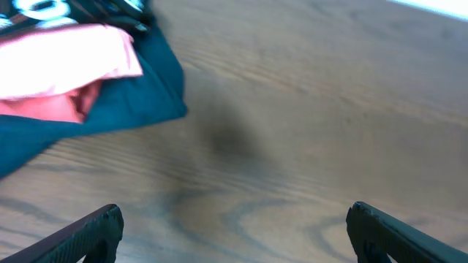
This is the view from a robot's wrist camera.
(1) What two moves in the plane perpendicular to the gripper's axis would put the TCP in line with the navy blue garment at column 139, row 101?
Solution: It's 118 mm left and 23 mm down.
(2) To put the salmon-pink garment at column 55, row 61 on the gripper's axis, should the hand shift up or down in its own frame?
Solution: Go up.
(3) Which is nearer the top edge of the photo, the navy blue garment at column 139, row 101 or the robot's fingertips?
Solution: The navy blue garment at column 139, row 101 is closer to the top edge than the robot's fingertips.
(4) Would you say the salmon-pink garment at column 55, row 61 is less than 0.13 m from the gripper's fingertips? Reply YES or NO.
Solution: NO
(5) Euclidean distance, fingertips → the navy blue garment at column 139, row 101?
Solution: Distance is 239 mm.
